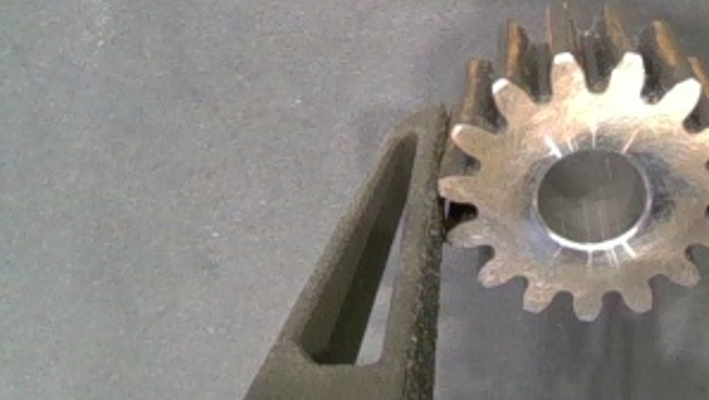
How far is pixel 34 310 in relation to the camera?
0.807 feet

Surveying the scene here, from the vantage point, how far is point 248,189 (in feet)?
0.719

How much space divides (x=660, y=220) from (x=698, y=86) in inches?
0.76

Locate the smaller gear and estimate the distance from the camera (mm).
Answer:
(591, 186), 102 mm

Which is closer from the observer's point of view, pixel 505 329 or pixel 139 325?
pixel 505 329

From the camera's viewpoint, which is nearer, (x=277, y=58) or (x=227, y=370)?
(x=277, y=58)

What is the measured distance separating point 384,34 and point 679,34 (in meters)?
0.074

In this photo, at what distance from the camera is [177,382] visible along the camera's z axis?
0.810ft

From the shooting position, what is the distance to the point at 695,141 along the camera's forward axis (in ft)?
0.305

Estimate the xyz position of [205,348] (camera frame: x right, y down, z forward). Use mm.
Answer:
(-42, 43, 241)

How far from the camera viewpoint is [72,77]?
0.709 feet

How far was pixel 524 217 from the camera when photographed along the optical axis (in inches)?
4.08

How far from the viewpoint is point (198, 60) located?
20.8 cm

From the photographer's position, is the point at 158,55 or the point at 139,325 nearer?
the point at 158,55

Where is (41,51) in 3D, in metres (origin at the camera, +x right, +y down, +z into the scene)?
(-0.078, -0.039, 0.215)

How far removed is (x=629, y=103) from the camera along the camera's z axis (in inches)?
3.64

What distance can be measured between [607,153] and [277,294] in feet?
0.478

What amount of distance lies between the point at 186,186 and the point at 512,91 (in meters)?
0.143
